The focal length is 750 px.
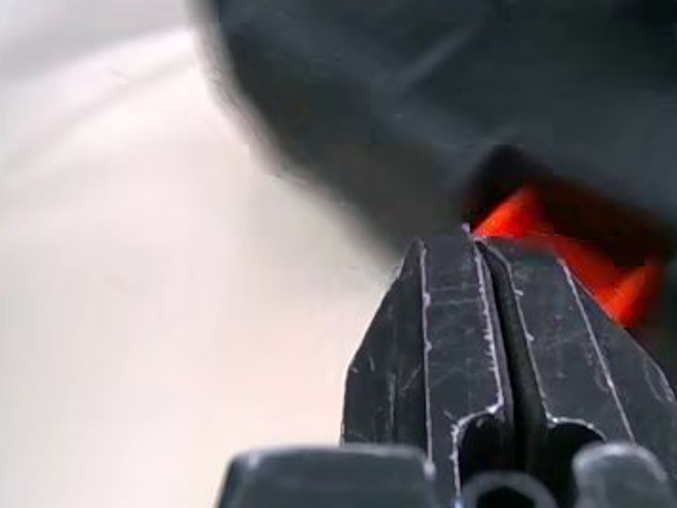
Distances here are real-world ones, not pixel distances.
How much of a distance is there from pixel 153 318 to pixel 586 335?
5.93 inches

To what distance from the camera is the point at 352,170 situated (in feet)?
0.52

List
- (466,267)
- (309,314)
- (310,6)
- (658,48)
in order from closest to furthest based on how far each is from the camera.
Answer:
1. (466,267)
2. (658,48)
3. (310,6)
4. (309,314)

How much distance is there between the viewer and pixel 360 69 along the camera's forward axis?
146mm

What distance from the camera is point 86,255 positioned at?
0.22m

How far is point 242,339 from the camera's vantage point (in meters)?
0.19

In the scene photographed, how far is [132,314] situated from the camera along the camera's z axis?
20.5 centimetres

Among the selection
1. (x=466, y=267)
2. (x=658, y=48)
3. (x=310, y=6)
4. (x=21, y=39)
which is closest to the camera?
(x=466, y=267)

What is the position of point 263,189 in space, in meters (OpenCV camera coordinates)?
(-0.021, -0.019, 0.220)

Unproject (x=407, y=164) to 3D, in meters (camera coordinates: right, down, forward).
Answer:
(0.013, -0.017, 0.138)

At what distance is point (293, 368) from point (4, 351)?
0.08 m

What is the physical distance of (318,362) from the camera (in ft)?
0.60

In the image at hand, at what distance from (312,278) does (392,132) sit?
2.71 inches

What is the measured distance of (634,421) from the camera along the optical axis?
0.201 feet

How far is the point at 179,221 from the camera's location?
221 mm

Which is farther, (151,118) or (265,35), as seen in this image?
(151,118)

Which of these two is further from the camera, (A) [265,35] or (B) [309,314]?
(B) [309,314]

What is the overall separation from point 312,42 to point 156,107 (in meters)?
0.11

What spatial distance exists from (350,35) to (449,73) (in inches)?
1.00

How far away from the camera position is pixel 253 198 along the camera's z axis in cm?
21.9

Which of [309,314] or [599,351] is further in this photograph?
[309,314]

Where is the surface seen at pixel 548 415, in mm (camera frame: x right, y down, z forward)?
(17, 13, 61)
